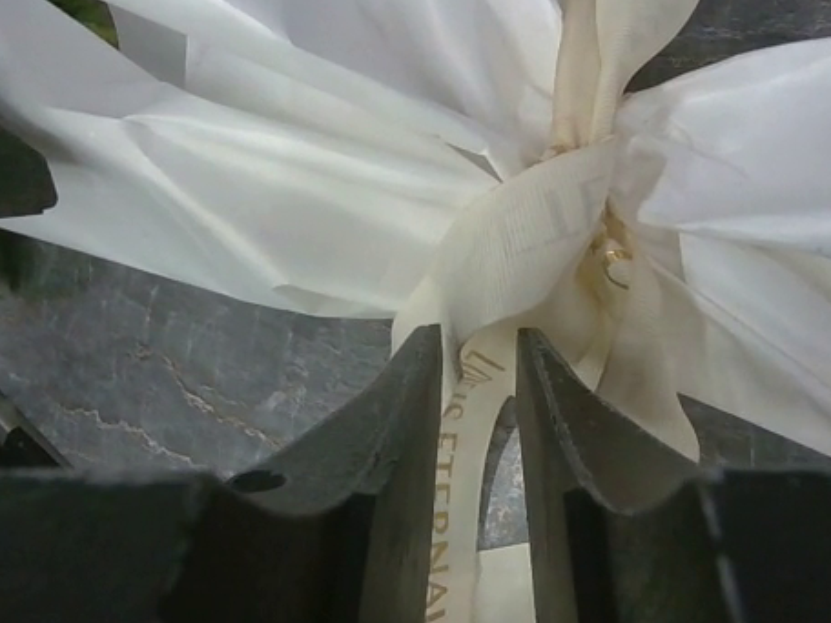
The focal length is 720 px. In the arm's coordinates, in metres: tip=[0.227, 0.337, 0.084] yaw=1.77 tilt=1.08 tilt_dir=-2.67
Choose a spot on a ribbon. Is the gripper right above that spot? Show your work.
Ribbon: pixel (538, 254)
Spot straight below the gripper: (479, 345)
Offset right in the picture ≈ 0.020 m
Offset up in the picture ≈ 0.016 m
Picture right, in the arm's axes = (cos(yaw), sin(yaw)) = (cos(1.77), sin(1.77)) = (-0.198, 0.980)
Picture up, in the arm's axes = (-sin(yaw), cos(yaw)) = (-0.980, -0.198)
Move = offset right × picture right + offset up × picture up = 0.020 × (-0.198, 0.980) + 0.016 × (-0.980, -0.198) = (-0.020, 0.016) m
Target = tip + move = (0.227, 0.337) + (-0.020, 0.016) = (0.207, 0.353) m
Distance to move = √((-0.020)² + 0.016²) = 0.026 m
Lined up (within 0.02 m)? 0.026 ≥ 0.02, so no
